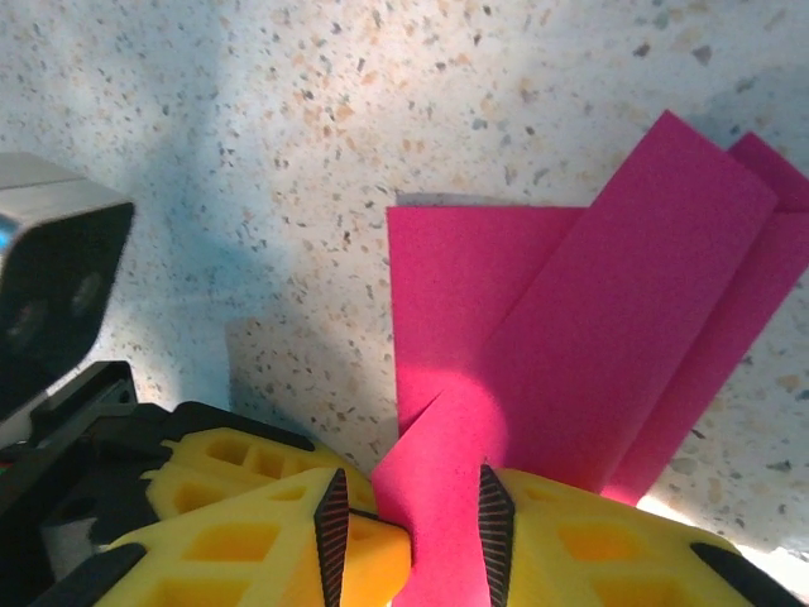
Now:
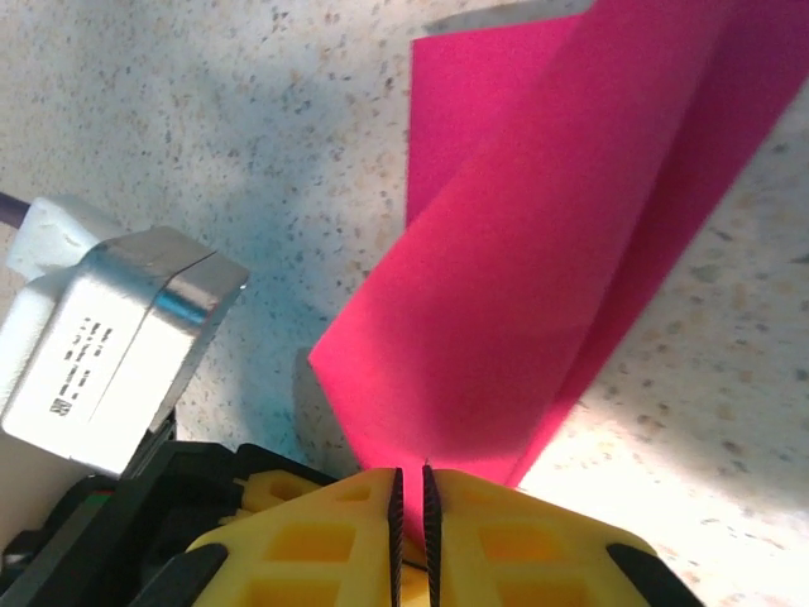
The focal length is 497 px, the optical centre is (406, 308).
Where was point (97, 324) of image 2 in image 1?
moved
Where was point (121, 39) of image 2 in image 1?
[60, 147]
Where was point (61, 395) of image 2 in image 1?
moved
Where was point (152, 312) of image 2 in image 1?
moved
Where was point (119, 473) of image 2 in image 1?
moved
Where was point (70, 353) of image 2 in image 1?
moved
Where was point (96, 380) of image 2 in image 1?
moved
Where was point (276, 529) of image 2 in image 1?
on the gripper
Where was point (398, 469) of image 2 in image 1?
on the gripper
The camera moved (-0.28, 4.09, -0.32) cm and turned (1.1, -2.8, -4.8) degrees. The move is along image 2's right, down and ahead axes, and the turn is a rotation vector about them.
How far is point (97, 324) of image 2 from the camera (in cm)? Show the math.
Match in image 1: it moved, so can't triangulate
Depth by eye ≈ 9.2 cm
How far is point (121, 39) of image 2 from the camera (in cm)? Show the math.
Match in image 1: (60, 147)
Lens distortion: small
With the camera's turn undone = (60, 147) rotated by (-1.1, 2.8, 4.8) degrees = (110, 136)
Shift in y = 136 - 39 = 97 px
Pixels from centre = 136 - 308 = -172 px
Depth = (focal length · move down - pixels from centre · move ahead) / shift = (497 · 4.09 - (-172) · (-0.32)) / 97 = (2032.73 - 55.04) / 97 = 1977.69 / 97 = 20.4 cm
